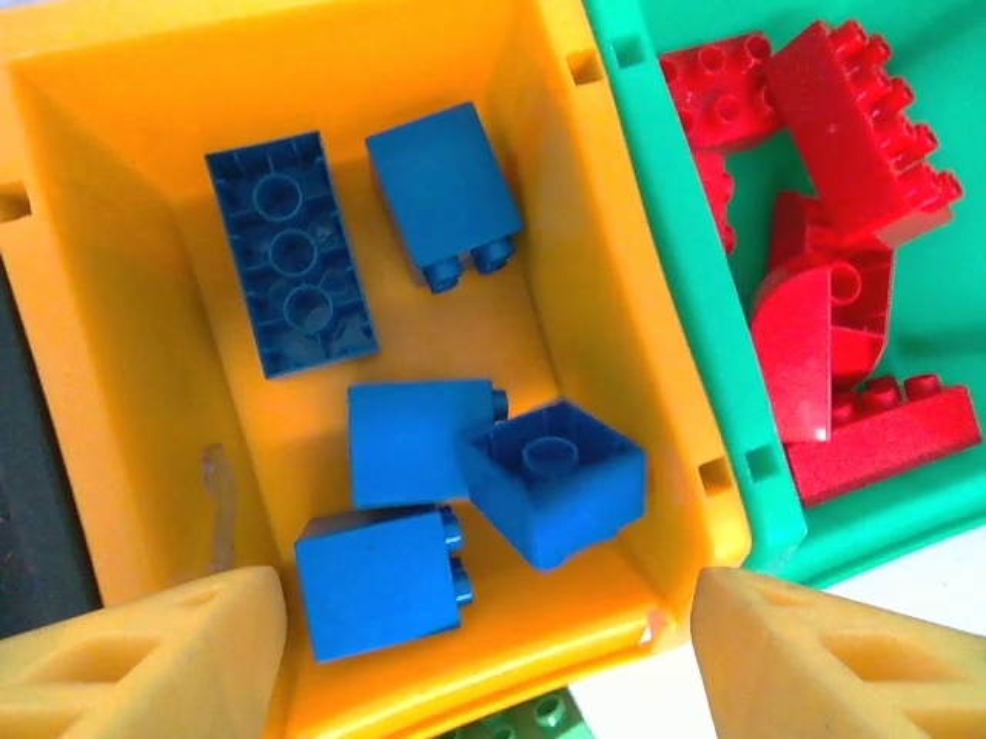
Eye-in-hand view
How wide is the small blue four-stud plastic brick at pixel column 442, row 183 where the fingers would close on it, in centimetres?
about 3.1 centimeters

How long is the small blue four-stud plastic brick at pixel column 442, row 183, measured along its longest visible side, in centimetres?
about 4.4 centimeters

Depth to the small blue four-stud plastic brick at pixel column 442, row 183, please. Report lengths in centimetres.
about 16.2 centimeters

